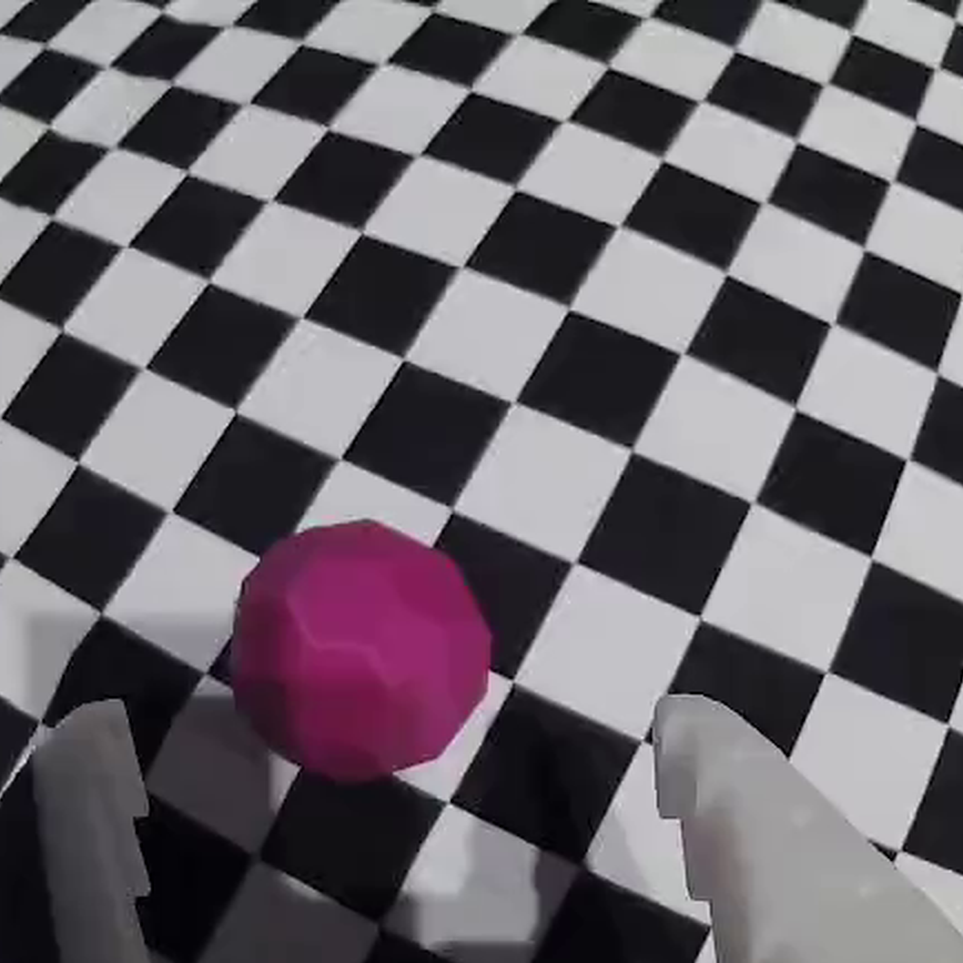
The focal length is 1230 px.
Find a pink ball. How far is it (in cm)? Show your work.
Location: (362, 642)
Edge pixels: (241, 597), (471, 707)
Apparent size = √((471 − 241)² + (707 − 597)²) = 255 px
Physical size ≈ 3.2 cm
Distance = focal length × physical size / apparent size = 1230 × 3.2 / 255 = 15.4 cm
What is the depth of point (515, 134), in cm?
21.9
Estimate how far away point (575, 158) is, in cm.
21.7
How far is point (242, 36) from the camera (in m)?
0.235
